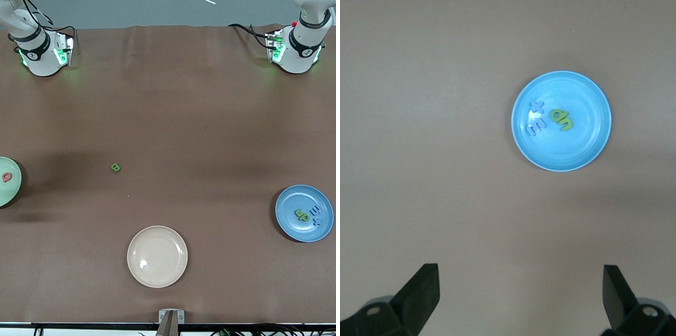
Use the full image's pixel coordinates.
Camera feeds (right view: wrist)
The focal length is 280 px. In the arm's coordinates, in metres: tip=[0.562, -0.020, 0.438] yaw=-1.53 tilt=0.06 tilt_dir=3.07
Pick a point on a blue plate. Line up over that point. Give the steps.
Blue plate: at (587, 148)
Spot straight below the gripper: (534, 174)
Offset right in the image ≈ 0.110 m
Offset up in the image ≈ 0.057 m
Image right, in the arm's axes = (cos(yaw), sin(yaw)) = (cos(-1.53), sin(-1.53)) = (0.041, -0.999)
Image up, in the arm's axes = (-sin(yaw), cos(yaw)) = (0.999, 0.041)
Move = offset right × image right + offset up × image up = 0.110 × (0.041, -0.999) + 0.057 × (0.999, 0.041) = (0.061, -0.108) m
Goal = tip + move = (0.562, -0.020) + (0.061, -0.108) = (0.623, -0.128) m
Distance to move = √(0.061² + (-0.108)²) = 0.124 m
Lined up before moving (within 0.02 m)? 0.124 ≥ 0.02, so no
